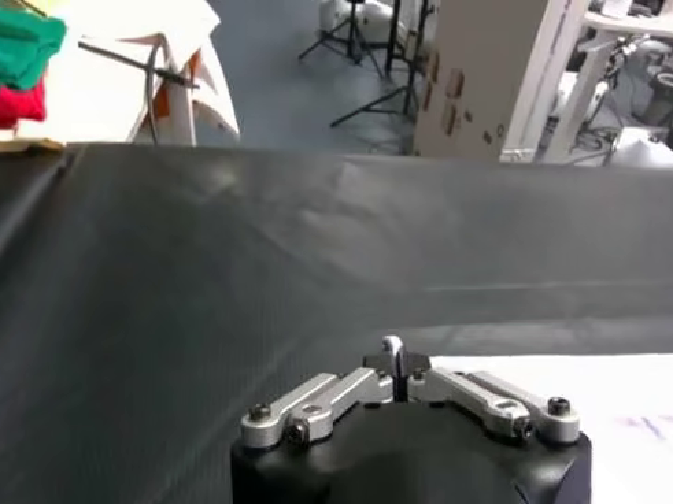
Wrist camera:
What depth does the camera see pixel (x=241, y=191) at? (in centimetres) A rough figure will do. 35 cm.
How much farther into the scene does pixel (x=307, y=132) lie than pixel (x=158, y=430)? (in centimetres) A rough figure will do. 202 cm.
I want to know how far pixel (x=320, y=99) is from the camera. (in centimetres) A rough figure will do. 255 cm.
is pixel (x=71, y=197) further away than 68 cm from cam No.
